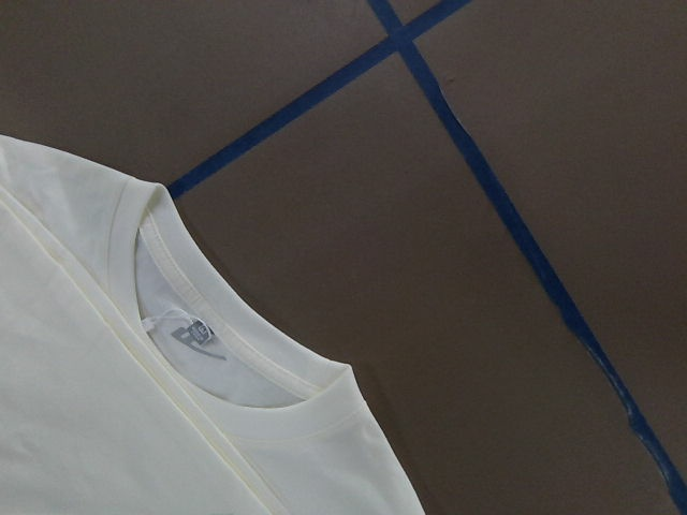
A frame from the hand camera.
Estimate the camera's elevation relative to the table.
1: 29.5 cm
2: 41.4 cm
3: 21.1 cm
1
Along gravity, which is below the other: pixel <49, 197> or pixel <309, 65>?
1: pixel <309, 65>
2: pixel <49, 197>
1
